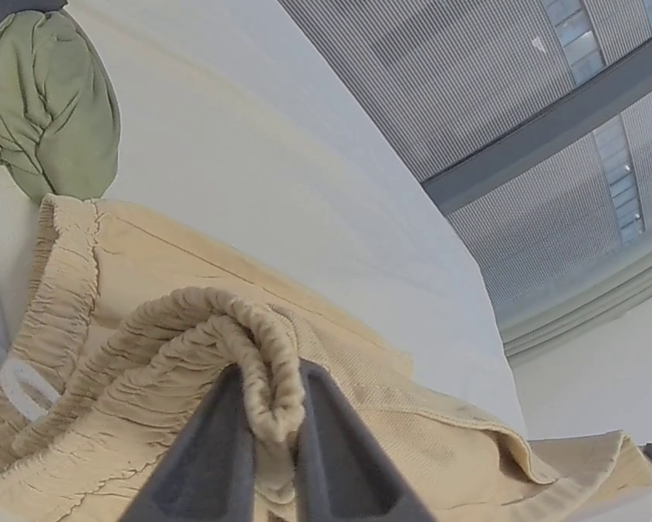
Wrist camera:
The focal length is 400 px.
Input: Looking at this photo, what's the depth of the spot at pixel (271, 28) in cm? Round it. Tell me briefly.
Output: In this image, the depth of the spot at pixel (271, 28) is roughly 69 cm.
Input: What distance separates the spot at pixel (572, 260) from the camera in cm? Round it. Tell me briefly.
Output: The spot at pixel (572, 260) sits 175 cm from the camera.
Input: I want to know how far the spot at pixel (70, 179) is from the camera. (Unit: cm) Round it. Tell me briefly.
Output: The depth of the spot at pixel (70, 179) is 19 cm.
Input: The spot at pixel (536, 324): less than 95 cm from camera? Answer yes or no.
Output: No.
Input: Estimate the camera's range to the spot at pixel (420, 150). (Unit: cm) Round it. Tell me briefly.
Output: The estimated depth of the spot at pixel (420, 150) from the camera is 145 cm.
